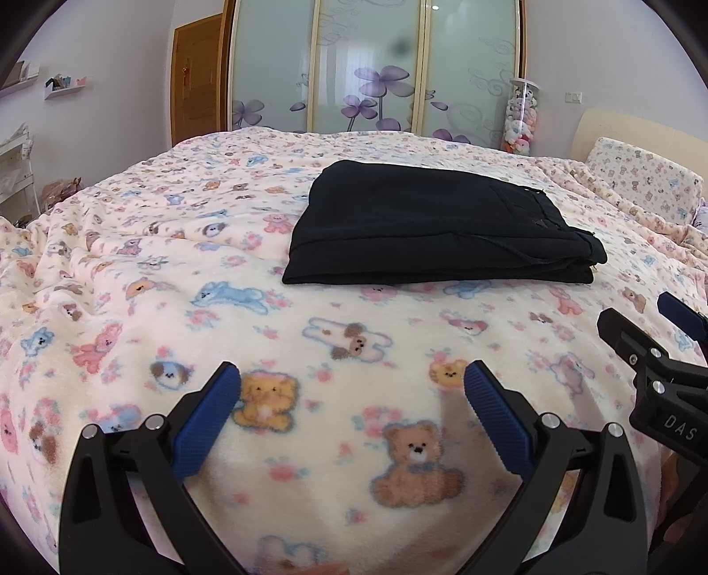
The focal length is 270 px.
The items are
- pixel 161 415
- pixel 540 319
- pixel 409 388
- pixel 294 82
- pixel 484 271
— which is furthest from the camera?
pixel 294 82

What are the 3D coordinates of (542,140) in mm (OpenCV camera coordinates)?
(1410, -1106, 1441)

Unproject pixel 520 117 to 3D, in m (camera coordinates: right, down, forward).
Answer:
(1.273, -1.303, 1.473)

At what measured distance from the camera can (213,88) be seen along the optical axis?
1.661 meters

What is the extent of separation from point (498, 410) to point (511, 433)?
0.012m

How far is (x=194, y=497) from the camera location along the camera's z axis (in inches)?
2.48

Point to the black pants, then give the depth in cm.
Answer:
(425, 230), 18.9 cm

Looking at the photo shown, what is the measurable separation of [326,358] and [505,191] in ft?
1.022

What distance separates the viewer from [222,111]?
1.795 m

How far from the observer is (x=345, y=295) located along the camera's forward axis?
17.9cm

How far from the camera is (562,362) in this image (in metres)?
0.125

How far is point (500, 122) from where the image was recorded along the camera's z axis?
175.0 cm

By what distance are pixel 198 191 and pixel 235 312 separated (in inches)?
13.56

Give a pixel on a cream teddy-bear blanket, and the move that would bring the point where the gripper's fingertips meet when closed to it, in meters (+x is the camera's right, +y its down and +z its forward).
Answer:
(133, 266), offset (-0.186, -0.054, 0.045)

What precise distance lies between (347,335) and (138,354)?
0.116 metres

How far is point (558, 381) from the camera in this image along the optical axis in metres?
0.114

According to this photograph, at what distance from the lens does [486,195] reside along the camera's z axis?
281 millimetres

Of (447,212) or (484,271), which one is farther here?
(447,212)

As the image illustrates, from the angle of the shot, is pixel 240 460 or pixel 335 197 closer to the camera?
pixel 240 460
